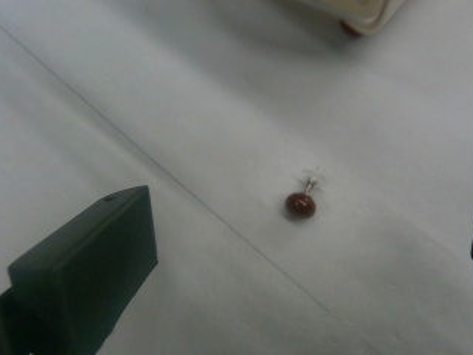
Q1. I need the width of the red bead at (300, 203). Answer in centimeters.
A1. Close to 1 cm.

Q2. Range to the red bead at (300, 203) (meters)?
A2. Roughly 0.12 m from the viewpoint.

